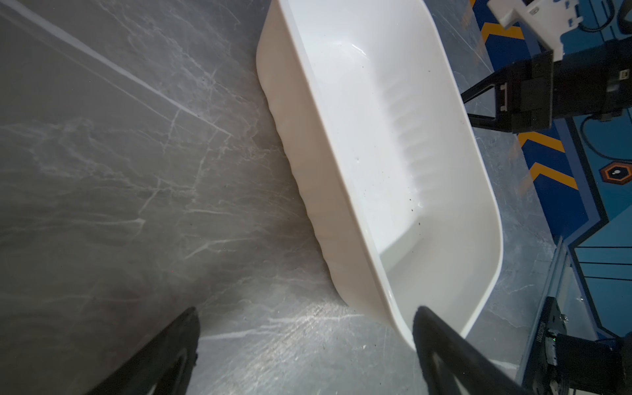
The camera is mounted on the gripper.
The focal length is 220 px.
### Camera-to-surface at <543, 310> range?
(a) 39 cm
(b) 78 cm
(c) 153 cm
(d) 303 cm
a

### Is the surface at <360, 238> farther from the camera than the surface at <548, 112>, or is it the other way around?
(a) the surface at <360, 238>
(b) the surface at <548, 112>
b

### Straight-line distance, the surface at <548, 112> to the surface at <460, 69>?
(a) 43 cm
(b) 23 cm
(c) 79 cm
b

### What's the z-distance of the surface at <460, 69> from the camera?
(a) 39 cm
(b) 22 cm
a

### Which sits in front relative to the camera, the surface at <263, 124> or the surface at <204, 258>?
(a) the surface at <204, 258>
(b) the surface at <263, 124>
a

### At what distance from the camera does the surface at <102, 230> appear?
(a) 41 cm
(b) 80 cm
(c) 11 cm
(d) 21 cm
c

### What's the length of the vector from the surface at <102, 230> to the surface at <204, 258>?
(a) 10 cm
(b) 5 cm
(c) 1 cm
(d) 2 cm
b

